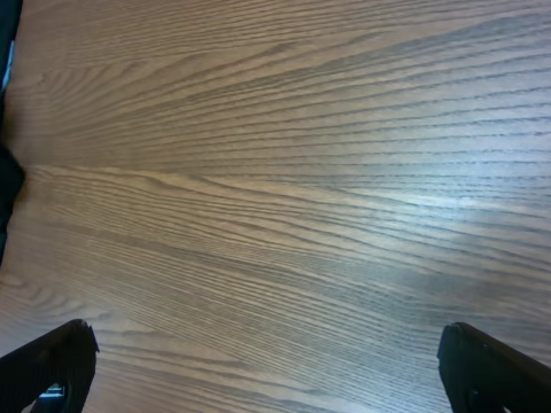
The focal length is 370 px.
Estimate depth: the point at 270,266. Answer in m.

approx. 0.326 m

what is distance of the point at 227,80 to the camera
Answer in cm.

approx. 34.9 cm

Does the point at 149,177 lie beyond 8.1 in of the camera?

yes

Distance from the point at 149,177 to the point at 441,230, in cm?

approx. 28.8 cm

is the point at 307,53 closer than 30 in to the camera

yes

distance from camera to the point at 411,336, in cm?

approx. 27.1 cm

